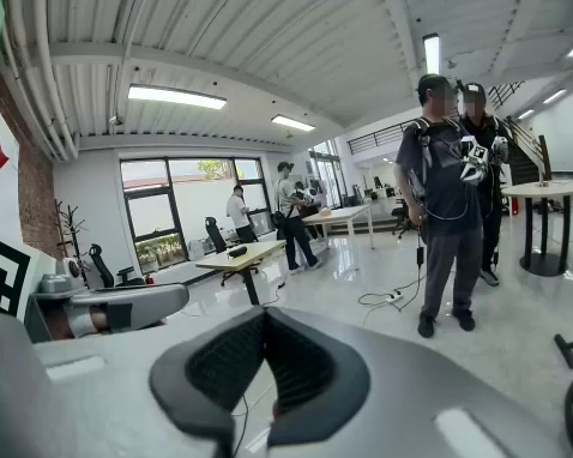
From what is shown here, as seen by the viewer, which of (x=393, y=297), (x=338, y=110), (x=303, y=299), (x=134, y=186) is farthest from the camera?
(x=338, y=110)

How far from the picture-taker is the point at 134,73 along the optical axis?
3.808ft

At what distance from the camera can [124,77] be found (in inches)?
44.29

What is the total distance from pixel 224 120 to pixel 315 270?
122.45 inches

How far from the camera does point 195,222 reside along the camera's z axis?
3.45m

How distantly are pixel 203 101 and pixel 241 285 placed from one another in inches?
103.67

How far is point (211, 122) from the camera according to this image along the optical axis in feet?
9.36

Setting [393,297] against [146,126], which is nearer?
[393,297]

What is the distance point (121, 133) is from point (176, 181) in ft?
4.57

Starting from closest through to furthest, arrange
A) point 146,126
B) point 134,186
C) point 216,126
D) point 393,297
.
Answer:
point 393,297, point 146,126, point 134,186, point 216,126

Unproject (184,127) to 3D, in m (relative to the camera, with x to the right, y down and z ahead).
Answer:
(-1.876, -1.883, 2.715)

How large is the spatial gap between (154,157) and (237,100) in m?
1.98

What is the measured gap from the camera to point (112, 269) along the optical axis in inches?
84.86

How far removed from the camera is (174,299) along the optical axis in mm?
141

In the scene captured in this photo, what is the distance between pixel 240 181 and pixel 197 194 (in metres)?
1.17

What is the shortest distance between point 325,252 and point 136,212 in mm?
3625

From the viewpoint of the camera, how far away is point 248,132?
144.75 inches

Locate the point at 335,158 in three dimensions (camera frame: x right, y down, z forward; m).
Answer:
(1.493, -2.091, 5.149)

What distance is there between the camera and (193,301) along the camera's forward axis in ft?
7.79

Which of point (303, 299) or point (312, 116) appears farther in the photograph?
point (312, 116)

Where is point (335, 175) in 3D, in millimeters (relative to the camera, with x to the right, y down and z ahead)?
(1469, -1575, 5194)

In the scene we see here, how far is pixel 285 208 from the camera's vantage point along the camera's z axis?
2.54 meters

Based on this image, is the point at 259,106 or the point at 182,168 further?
the point at 182,168
